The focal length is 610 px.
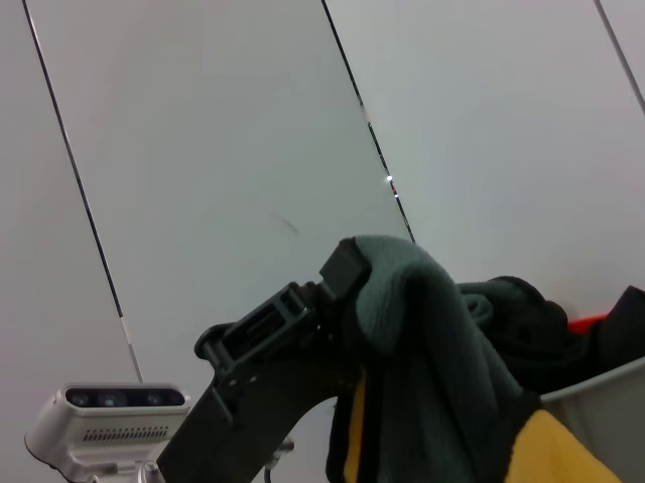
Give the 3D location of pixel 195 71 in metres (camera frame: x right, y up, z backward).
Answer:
(-0.188, 0.241, -0.863)

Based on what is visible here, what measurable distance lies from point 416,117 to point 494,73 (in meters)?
0.16

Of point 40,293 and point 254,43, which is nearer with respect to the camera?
point 40,293

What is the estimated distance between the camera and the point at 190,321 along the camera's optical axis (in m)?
0.78

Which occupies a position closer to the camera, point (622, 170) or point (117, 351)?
point (622, 170)

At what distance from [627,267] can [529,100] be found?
0.19 m

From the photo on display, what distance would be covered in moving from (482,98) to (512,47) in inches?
2.82

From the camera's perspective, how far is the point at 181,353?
769 millimetres

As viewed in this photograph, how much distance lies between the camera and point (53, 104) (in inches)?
31.07

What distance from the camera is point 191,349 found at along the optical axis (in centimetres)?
77.4

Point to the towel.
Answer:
[424,342]

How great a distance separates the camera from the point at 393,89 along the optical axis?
834mm

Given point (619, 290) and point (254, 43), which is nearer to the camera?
point (619, 290)

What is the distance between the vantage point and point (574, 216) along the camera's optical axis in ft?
1.99

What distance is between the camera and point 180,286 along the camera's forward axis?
0.79 metres

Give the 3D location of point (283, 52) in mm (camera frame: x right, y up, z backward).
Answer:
(-68, 285, -915)

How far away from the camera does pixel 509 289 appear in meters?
0.62

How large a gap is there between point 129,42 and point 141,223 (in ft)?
0.84
